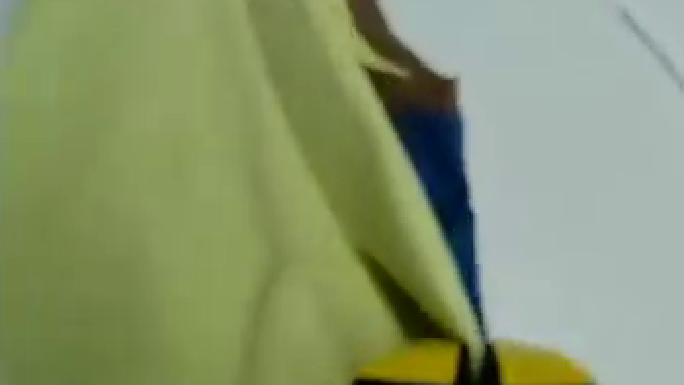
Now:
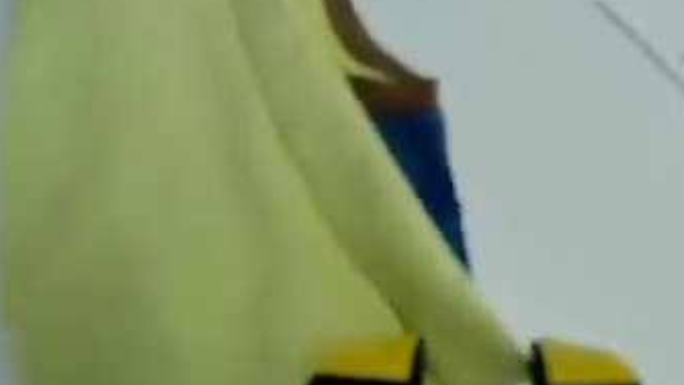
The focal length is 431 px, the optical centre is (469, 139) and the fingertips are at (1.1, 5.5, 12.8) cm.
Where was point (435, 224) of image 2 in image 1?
[446, 226]
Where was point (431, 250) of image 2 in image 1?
[440, 253]
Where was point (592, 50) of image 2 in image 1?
[614, 60]
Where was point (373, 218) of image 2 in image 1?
[384, 216]
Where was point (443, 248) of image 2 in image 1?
[452, 252]
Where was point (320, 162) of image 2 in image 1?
[331, 155]
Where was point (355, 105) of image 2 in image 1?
[371, 99]
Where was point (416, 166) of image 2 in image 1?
[430, 167]
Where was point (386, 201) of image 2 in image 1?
[397, 199]
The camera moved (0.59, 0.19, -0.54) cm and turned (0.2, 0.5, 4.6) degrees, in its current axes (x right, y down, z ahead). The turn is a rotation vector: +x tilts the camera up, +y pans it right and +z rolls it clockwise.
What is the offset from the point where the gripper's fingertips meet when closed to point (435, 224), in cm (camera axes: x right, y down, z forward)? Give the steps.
In image 1: (446, 226)
Lens distortion: small
With the camera's turn undone = (446, 226) rotated by (-0.2, -0.5, -4.6) degrees = (449, 229)
Disparity in x = 449 - 435 = 14 px
Pixels from centre = 449 - 469 = -20 px
Depth = (focal length × move right - pixels from centre × move ahead) / disparity = (431 × 0.59 - (-20) × (-0.54)) / 14 = (254.29 - 10.8) / 14 = 243.49 / 14 = 17.4 cm
Right of the camera = (x - centre x) × depth / focal length = (435 - 469) × 17.4 / 431 = -1.4 cm
Down from the camera = (y - centre y) × depth / focal length = (224 - 139) × 17.4 / 431 = 3.4 cm
Offset = (right, down, depth) - fingertips = (-1.4, 3.4, 17.4) - (1.1, 5.5, 12.8) = (-2.5, -2.1, 4.6) cm
Between the fingers? no
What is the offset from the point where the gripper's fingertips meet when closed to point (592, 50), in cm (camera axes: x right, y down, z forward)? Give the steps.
In image 1: (614, 60)
Lens distortion: too large to triangulate
Estimated depth ≈ 28.7 cm
Right of the camera ≈ 8.6 cm
Down from the camera ≈ -6.2 cm
Offset = (right, down, depth) - fingertips = (8.6, -6.2, 28.7) - (1.1, 5.5, 12.8) = (7.5, -11.7, 15.9) cm
Between the fingers? no
